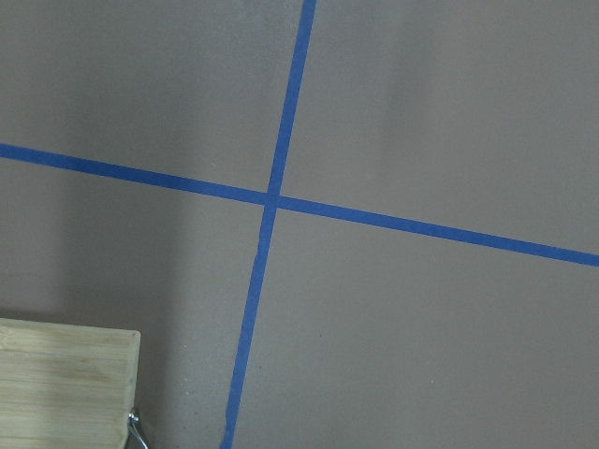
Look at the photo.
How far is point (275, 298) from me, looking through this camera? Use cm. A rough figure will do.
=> 35 cm
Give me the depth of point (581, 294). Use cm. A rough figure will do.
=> 38 cm
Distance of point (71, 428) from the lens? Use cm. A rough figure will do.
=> 33 cm
